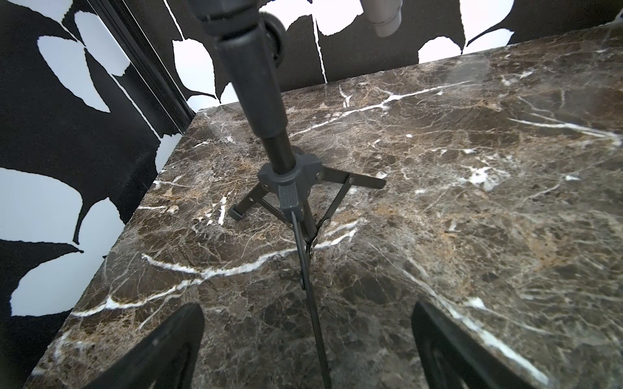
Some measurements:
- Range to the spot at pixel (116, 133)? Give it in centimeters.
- The spot at pixel (116, 133) sits about 33.5 centimeters away.
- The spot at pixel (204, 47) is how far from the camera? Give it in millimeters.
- Around 379 millimeters.
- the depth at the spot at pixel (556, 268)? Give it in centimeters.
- 14.9 centimeters or so.
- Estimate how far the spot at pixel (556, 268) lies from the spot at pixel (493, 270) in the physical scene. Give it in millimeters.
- My estimate is 38 millimeters.
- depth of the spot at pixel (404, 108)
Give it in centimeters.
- Around 30.0 centimeters.
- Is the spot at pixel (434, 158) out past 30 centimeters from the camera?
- No.
